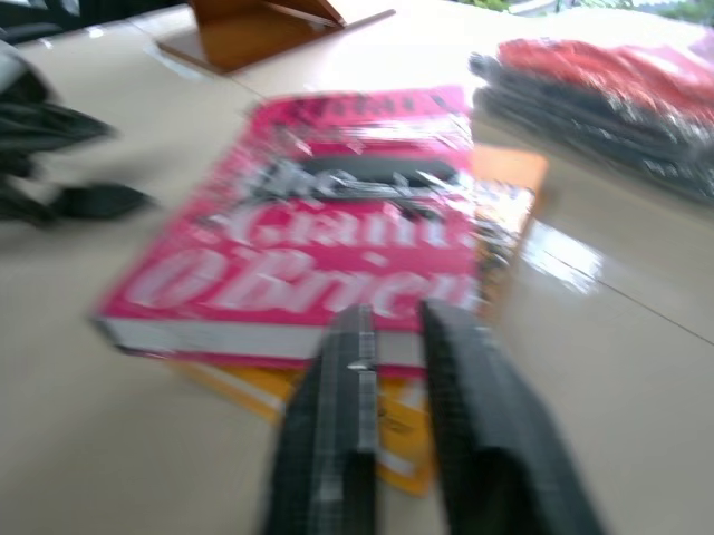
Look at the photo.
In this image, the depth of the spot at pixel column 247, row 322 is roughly 7 in.
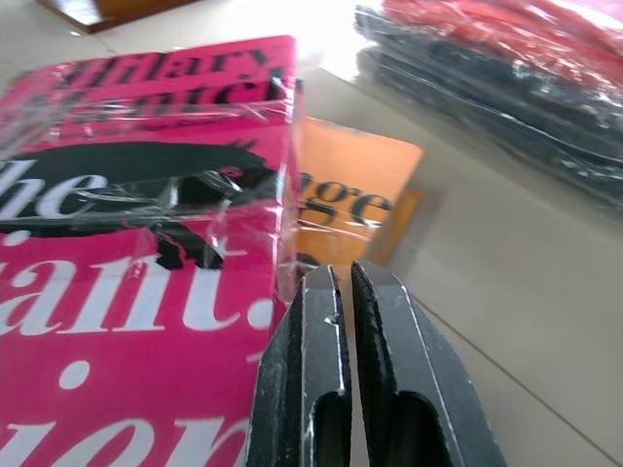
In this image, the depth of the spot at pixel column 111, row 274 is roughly 4 in.
